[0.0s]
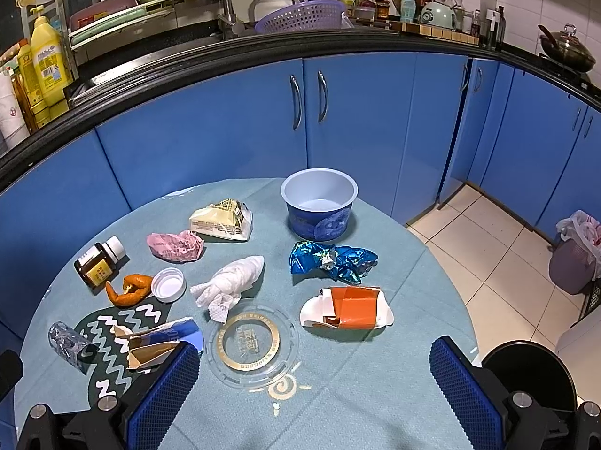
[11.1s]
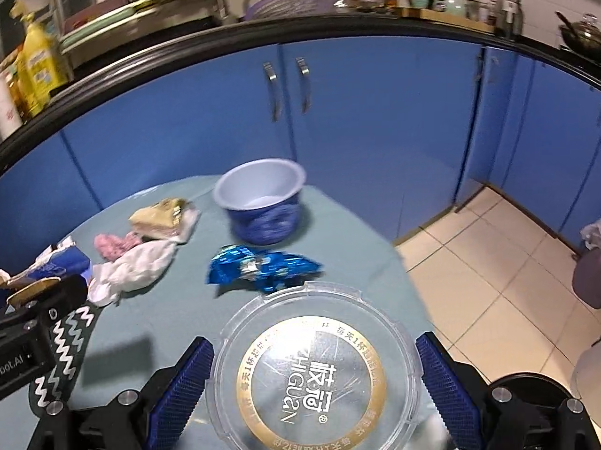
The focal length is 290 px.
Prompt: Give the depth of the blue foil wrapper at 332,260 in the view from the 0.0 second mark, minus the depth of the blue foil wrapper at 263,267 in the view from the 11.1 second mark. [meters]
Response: 0.055

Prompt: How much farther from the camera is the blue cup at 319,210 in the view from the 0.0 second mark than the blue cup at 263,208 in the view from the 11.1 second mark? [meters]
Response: 0.058

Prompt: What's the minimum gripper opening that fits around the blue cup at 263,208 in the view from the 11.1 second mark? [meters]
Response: 0.076

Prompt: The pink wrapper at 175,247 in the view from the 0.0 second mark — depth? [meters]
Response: 0.308

